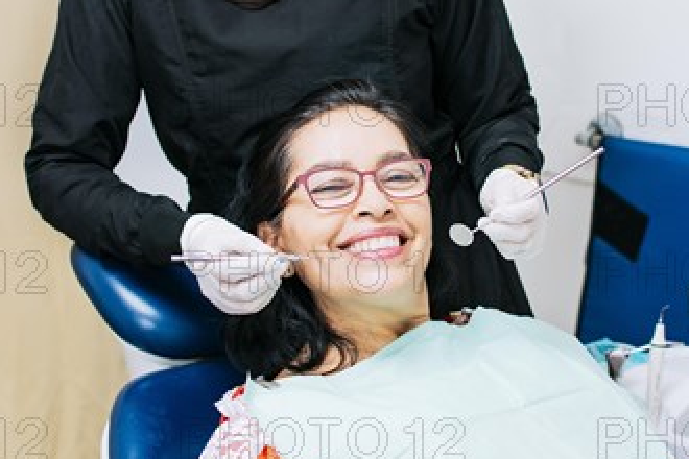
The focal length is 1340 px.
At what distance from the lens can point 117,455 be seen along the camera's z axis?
1.46 m

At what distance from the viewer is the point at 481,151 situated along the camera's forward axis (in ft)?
5.36

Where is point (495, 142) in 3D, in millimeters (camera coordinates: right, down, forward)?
(183, -105, 1618)

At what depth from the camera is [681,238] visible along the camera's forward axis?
207 cm

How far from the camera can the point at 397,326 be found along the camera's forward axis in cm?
158

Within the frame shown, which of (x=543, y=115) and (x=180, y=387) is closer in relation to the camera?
(x=180, y=387)

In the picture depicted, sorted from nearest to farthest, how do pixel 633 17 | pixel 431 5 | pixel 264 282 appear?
pixel 264 282 → pixel 431 5 → pixel 633 17

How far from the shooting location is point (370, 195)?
4.83 feet

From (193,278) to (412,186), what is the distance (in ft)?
0.99

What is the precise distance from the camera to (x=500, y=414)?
1.41 metres

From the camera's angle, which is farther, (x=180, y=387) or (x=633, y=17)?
(x=633, y=17)

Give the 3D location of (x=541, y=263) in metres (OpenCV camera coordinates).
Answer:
(0.38, 0.07, 2.57)

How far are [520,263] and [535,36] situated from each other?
1.56 feet

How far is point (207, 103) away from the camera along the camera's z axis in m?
1.62

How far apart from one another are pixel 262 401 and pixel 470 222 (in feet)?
1.35

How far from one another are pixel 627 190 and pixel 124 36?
941mm

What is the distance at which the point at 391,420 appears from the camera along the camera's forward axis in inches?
54.2

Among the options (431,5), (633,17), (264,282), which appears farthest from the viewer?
(633,17)

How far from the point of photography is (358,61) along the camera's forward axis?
1622mm

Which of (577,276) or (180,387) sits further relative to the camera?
(577,276)

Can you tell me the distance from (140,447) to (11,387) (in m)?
0.83

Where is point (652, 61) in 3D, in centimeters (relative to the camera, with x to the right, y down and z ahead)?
(52, -29, 225)

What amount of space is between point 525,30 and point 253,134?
0.83 meters
